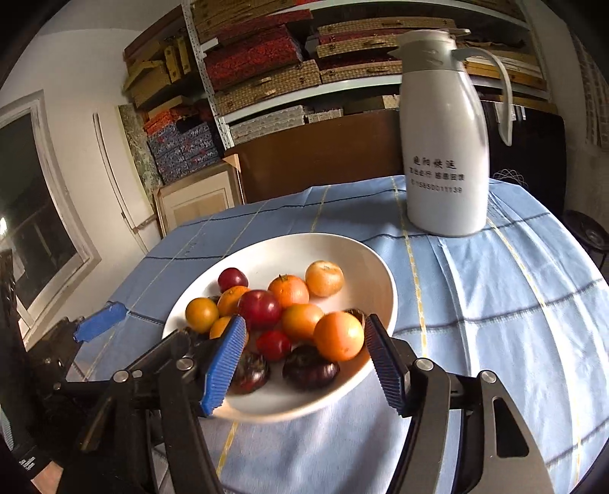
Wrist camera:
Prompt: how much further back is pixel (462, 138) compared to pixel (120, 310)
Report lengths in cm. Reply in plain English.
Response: by 5.3 centimetres

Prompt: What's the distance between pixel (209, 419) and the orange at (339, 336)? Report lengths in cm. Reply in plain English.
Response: roughly 14.7 centimetres

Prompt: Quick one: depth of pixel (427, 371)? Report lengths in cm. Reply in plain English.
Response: I'd say 6.9 centimetres.

